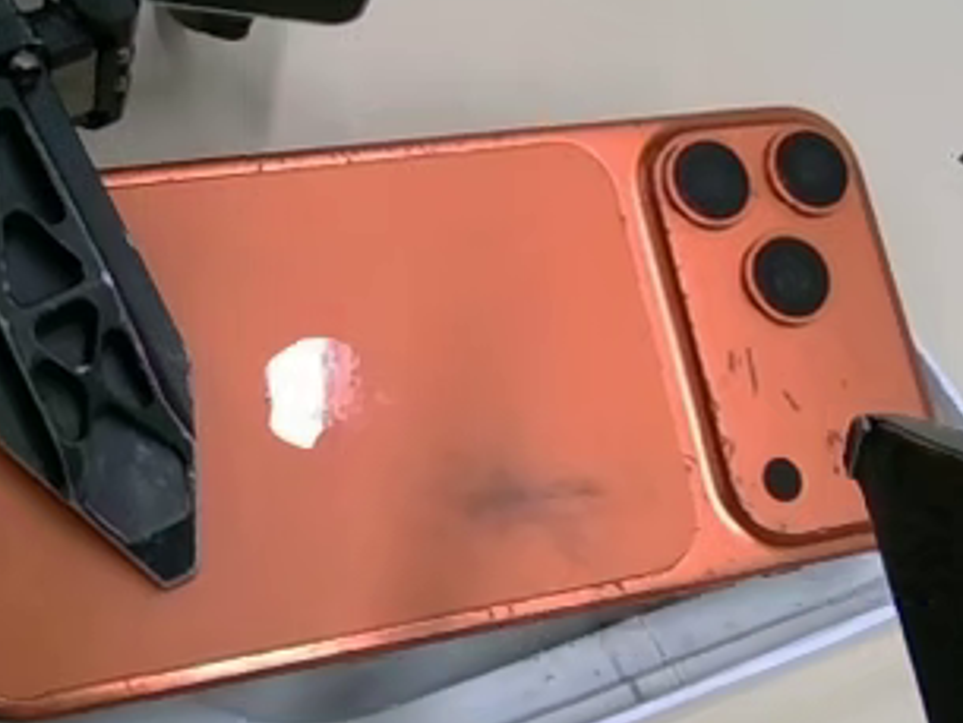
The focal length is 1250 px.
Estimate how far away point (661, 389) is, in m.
0.19
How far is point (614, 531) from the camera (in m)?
0.18
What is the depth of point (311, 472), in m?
0.17
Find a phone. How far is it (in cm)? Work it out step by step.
Pixel: (519, 377)
Opposite edges: (363, 145), (454, 632)
Size in the image = sqrt((454 - 363)^2 + (632 - 145)^2) = 495 px
Actual size: about 7.3 cm
Depth = focal length * actual size / size in the image = 1250 * 7.3 / 495 = 18.4 cm
